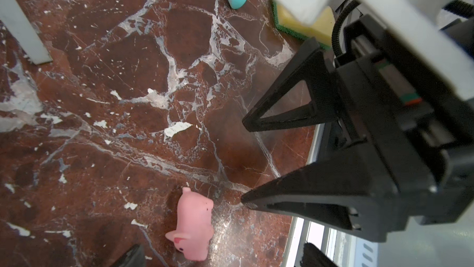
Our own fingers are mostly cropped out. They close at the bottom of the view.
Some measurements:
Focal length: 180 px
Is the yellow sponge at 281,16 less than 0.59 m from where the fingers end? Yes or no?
yes
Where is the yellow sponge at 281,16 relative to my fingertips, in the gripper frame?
right: 4 in; up: 5 in; forward: 10 in
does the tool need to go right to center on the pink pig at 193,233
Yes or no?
no
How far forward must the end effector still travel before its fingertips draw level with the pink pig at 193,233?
1 in
